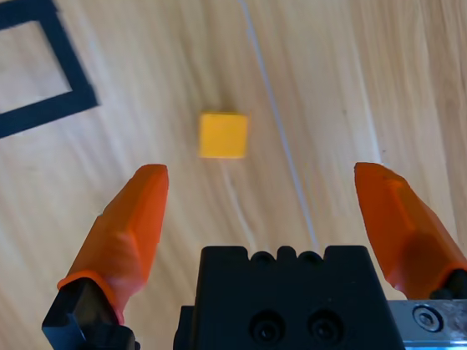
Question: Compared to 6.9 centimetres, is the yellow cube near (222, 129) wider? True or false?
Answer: False

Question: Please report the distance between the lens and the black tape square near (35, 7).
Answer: 26.6 centimetres

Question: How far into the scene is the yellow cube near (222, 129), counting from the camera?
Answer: 28.0 centimetres

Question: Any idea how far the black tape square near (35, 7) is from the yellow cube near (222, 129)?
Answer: 18.3 centimetres

